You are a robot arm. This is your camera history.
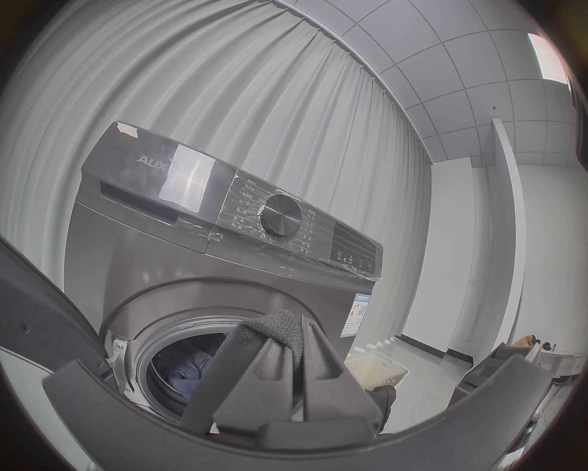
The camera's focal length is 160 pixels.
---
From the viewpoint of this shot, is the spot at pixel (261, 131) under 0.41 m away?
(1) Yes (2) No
2
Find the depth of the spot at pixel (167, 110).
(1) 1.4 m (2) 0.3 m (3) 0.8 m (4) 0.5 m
4
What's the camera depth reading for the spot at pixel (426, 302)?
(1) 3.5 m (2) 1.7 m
2
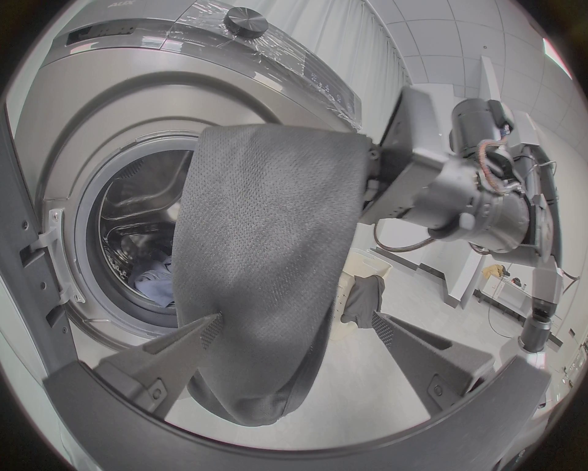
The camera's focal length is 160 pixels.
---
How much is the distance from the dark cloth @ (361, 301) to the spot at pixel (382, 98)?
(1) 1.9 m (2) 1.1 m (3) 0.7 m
1
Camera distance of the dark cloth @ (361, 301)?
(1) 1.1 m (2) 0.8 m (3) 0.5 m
3
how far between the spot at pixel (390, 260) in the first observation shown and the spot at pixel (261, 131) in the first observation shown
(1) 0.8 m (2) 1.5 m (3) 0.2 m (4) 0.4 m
2
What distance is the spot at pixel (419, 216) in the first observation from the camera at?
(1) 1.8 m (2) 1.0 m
1
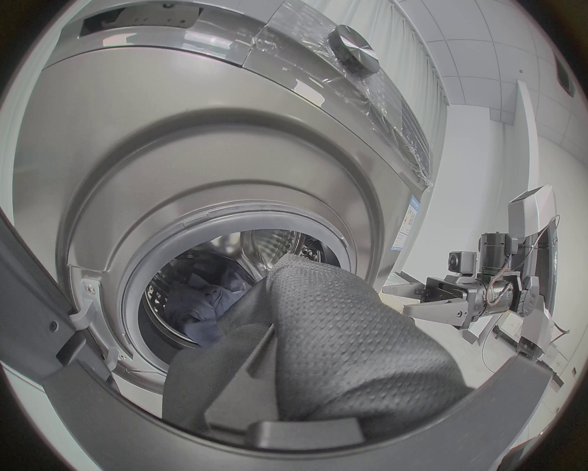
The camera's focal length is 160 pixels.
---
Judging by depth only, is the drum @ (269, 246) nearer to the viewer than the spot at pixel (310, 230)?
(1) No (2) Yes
1
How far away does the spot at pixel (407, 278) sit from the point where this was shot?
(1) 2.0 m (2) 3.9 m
1
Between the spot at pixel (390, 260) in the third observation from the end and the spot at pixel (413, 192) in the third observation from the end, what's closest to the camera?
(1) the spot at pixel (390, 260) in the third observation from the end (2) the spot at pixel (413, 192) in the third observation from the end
1
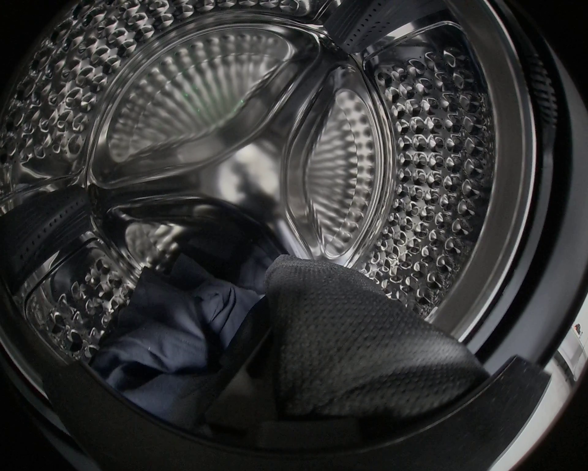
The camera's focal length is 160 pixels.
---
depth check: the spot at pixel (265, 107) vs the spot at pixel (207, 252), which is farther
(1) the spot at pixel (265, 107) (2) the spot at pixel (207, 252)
2
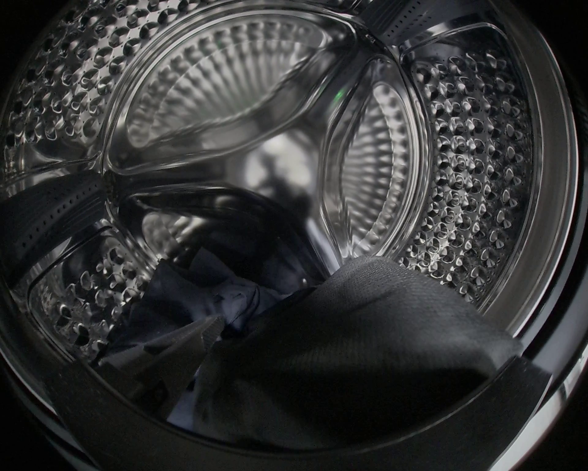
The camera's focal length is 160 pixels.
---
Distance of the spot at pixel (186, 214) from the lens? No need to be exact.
0.2 m
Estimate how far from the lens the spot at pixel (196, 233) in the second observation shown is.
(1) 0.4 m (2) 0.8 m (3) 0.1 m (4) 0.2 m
3
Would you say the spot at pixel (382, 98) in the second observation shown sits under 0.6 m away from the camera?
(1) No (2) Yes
1
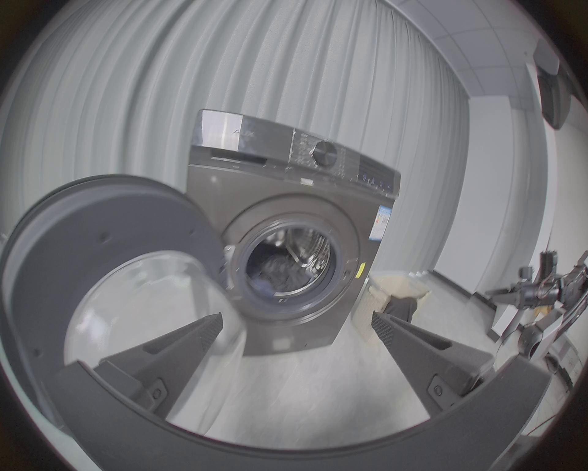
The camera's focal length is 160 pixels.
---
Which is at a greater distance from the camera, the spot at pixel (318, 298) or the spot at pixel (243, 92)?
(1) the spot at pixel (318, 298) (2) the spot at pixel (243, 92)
2
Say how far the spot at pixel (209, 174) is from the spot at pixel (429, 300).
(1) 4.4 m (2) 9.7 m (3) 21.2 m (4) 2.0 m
4
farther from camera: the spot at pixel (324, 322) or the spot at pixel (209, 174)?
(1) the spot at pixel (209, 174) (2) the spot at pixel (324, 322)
2
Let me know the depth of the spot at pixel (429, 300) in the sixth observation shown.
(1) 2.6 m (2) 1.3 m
2
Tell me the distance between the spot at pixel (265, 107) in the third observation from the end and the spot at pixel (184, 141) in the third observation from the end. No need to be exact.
0.1 m
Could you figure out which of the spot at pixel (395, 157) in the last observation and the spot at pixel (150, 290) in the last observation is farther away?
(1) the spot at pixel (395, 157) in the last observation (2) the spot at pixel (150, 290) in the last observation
1
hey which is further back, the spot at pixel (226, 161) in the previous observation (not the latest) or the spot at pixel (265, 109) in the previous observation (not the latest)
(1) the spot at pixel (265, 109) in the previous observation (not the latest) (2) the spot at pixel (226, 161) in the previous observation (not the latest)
2
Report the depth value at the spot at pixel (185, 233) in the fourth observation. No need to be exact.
0.2 m
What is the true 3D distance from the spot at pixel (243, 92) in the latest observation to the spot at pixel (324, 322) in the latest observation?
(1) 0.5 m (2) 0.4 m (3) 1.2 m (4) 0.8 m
3
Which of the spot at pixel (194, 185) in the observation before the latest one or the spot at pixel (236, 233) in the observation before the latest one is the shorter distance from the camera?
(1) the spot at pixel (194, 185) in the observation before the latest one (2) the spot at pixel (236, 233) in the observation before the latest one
1
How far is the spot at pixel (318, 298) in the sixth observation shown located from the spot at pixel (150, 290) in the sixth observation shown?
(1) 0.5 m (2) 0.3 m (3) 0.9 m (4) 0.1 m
1
